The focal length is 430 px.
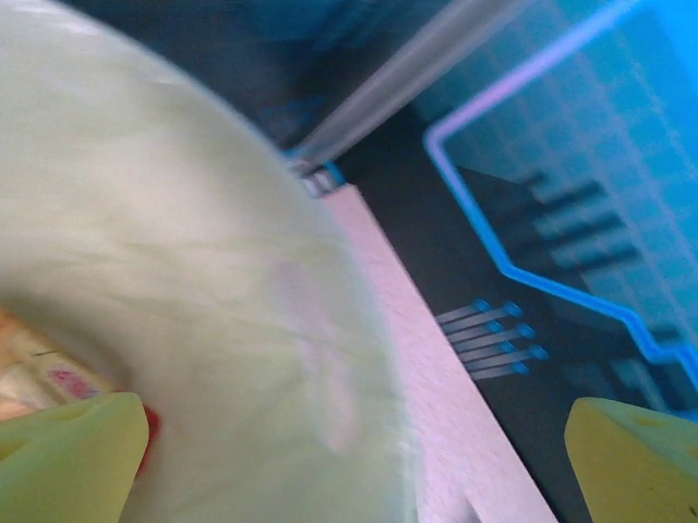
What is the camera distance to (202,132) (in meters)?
0.166

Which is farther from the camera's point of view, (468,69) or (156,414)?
(468,69)

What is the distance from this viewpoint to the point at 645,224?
45.8 centimetres

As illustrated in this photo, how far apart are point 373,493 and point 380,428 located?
0.076 feet

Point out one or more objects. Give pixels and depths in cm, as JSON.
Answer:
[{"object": "bin", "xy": [219, 274], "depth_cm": 21.8}]

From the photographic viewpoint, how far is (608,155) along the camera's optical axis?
0.449 metres

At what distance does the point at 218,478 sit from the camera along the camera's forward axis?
23.9 centimetres

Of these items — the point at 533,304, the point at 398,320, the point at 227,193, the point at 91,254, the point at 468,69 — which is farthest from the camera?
the point at 398,320

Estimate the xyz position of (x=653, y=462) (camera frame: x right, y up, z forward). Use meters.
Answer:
(0.049, -0.032, 0.067)

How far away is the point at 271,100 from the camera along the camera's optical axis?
387mm

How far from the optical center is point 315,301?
19.0 cm

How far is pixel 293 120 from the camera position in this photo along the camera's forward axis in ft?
1.604

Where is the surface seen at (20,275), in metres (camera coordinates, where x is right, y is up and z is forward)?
(-0.170, -0.007, 0.217)

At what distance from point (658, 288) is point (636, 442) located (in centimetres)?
50.6

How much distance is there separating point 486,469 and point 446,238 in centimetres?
35.4

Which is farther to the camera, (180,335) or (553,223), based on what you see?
(553,223)

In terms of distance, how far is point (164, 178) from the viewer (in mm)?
188

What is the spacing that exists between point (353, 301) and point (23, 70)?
0.466 ft
